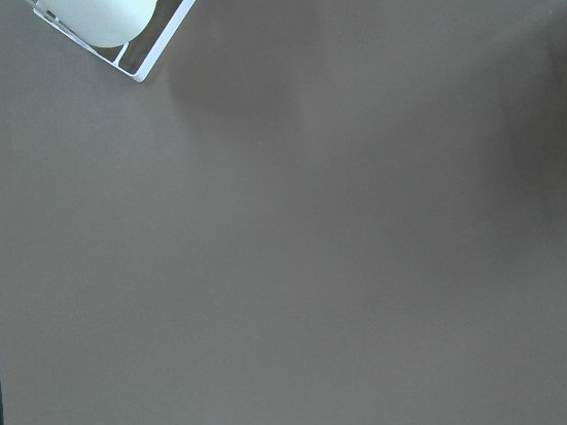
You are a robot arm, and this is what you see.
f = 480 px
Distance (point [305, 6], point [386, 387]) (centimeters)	32.3
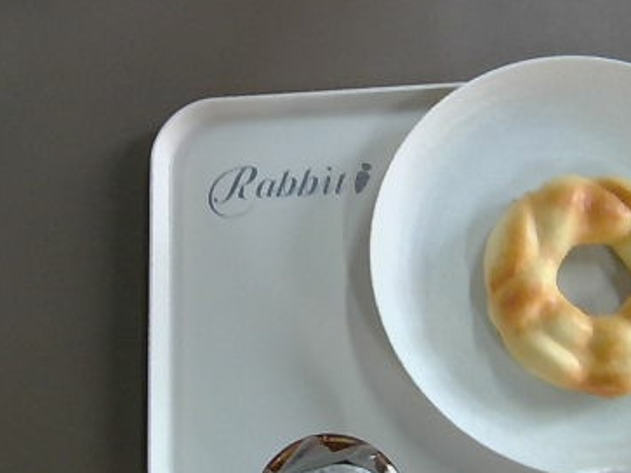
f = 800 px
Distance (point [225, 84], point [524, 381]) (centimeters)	22.0
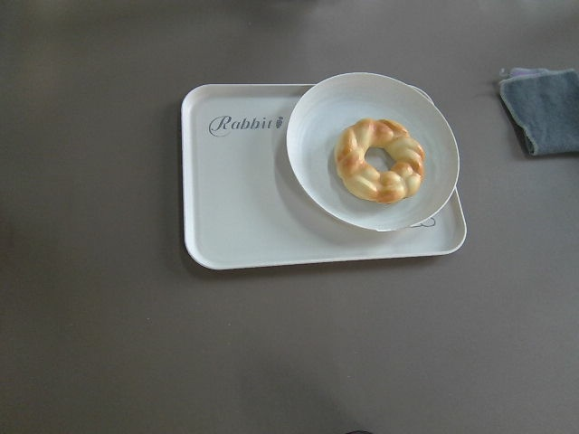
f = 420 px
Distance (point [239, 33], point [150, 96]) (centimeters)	14.3
